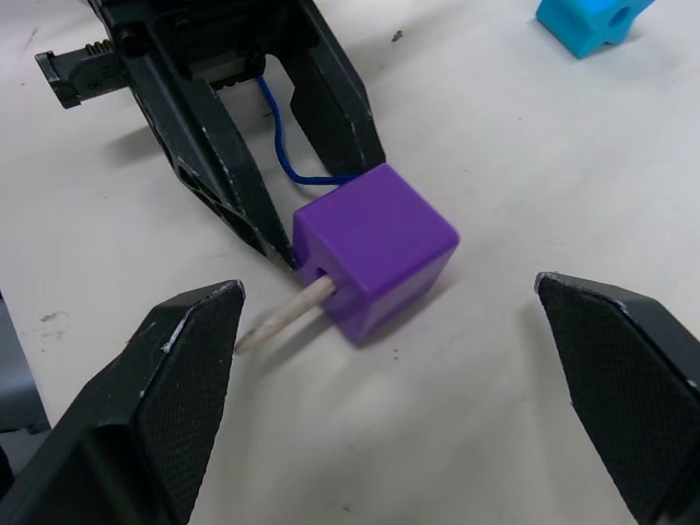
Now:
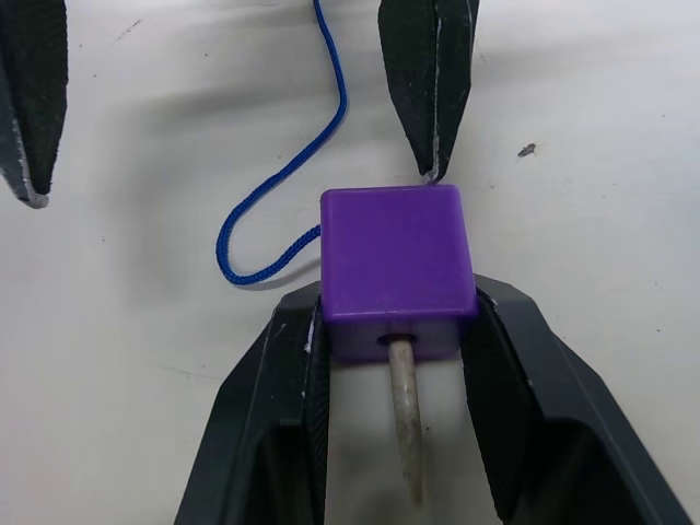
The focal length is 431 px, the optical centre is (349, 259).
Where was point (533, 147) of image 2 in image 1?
[401, 33]
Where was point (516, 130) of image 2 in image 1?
[384, 24]
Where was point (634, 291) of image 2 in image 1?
[497, 100]
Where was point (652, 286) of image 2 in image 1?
[506, 94]
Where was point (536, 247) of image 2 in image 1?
[427, 95]
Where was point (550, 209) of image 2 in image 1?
[427, 69]
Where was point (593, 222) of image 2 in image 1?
[457, 68]
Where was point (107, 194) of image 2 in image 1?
[92, 168]
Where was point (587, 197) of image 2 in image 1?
[448, 53]
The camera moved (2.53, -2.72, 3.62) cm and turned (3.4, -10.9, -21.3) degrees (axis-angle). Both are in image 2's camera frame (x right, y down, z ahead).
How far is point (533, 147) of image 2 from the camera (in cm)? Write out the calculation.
Match in image 1: (401, 33)
Lens distortion: small
With the camera's turn undone = (401, 33) rotated by (-3.4, 10.9, 21.3) degrees = (561, 102)
Disparity in y = 102 - 147 = -45 px
Pixels from centre = 102 - 259 = -157 px
Depth = (focal length * move down - pixels from centre * move ahead) / disparity = (431 * (-2.72) - (-157) * 3.62) / (-45) = (-1172.32 - (-568.34)) / (-45) = -603.98 / (-45) = 13.4 cm
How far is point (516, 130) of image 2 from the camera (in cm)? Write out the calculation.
Match in image 1: (384, 24)
Lens distortion: small
With the camera's turn undone = (384, 24) rotated by (-3.4, 10.9, 21.3) degrees = (547, 89)
Disparity in y = 89 - 130 = -41 px
Pixels from centre = 89 - 259 = -170 px
Depth = (focal length * move down - pixels from centre * move ahead) / disparity = (431 * (-2.72) - (-170) * 3.62) / (-41) = (-1172.32 - (-615.4)) / (-41) = -556.92 / (-41) = 13.6 cm
